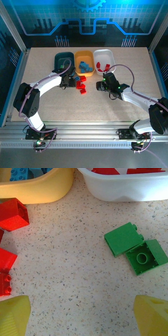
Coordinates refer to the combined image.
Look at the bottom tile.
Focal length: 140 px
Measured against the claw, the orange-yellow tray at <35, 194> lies left.
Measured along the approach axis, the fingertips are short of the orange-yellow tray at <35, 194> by 15 centimeters.
